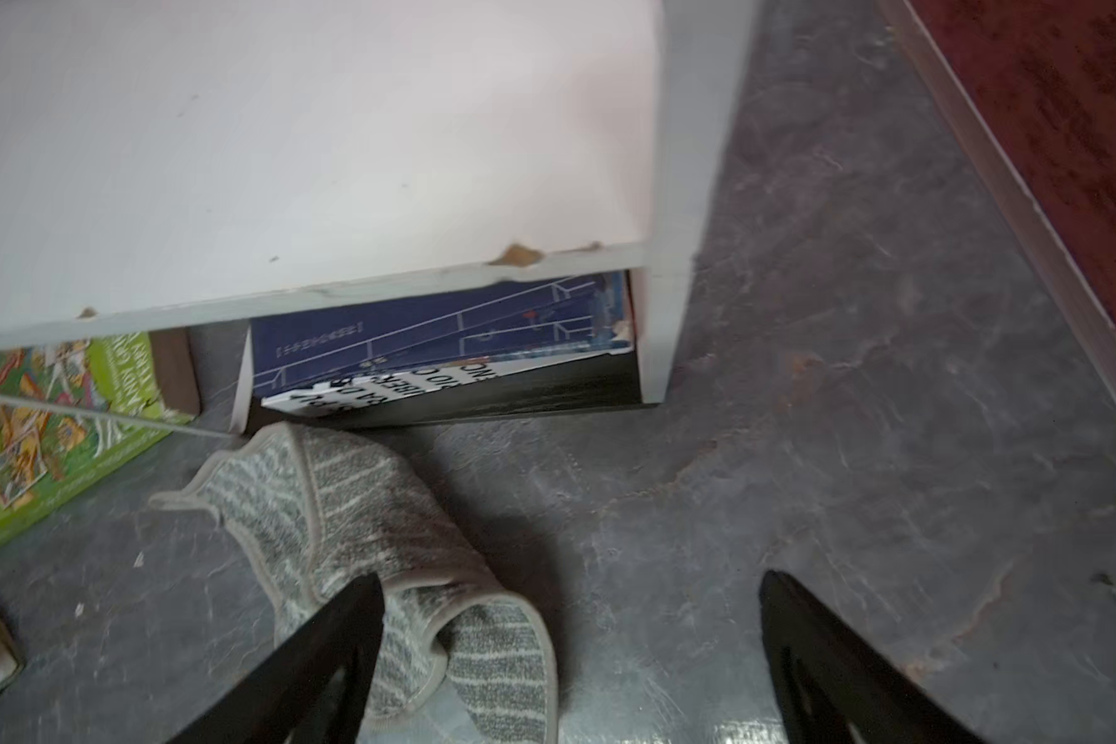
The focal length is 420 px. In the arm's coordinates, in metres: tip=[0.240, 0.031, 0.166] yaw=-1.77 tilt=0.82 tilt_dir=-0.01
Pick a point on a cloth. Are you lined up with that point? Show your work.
Cloth: at (360, 512)
Going straight down, the gripper lands at: (618, 551)
Error right in the picture ≈ -0.134 m
Error up in the picture ≈ 0.018 m
Picture right, in the arm's axes = (cos(yaw), sin(yaw)) = (cos(-1.77), sin(-1.77)) = (-0.198, -0.980)
Picture up, in the arm's axes = (-sin(yaw), cos(yaw)) = (0.980, -0.198)
Move = error right · picture right + error up · picture up = -0.134 · (-0.198, -0.980) + 0.018 · (0.980, -0.198) = (0.044, 0.128) m
Target = tip + move = (0.240, 0.031) + (0.044, 0.128) = (0.284, 0.159) m
Distance to move = √(0.044² + 0.128²) = 0.135 m
Lined up (within 0.02 m)? 0.135 ≥ 0.02, so no
